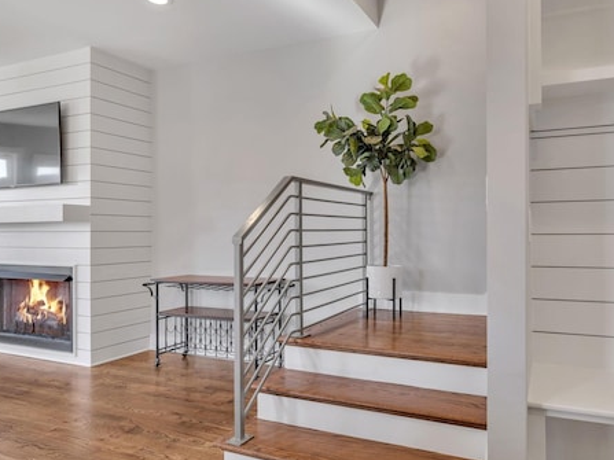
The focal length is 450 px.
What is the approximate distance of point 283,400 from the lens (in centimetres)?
228

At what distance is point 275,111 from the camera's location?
12.7 feet

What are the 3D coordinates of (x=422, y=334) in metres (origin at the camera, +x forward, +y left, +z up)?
(2.57, -0.69, -0.62)

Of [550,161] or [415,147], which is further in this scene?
[415,147]

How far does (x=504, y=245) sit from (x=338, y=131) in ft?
5.63

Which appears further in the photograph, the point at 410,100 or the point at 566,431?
the point at 410,100

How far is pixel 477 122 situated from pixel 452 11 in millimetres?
834

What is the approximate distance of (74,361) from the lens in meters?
4.12

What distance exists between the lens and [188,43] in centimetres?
384

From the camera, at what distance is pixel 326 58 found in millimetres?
3644

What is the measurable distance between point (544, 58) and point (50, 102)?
4092mm

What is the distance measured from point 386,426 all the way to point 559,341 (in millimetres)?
953

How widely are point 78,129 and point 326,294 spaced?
102 inches

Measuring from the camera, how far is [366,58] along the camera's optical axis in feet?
11.4

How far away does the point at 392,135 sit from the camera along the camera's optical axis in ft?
10.9

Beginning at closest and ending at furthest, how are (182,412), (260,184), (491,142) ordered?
(491,142), (182,412), (260,184)

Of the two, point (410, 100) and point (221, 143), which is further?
point (221, 143)

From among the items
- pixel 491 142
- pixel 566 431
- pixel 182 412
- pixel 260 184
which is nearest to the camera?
pixel 491 142

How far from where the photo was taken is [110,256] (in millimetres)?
4181

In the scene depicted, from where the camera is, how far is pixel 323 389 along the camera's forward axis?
2.25 metres

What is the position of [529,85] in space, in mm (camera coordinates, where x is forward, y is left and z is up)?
(1761, -924, 599)

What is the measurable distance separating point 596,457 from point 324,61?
10.5 ft

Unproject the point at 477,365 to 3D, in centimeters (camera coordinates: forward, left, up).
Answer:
(205, -82, -65)
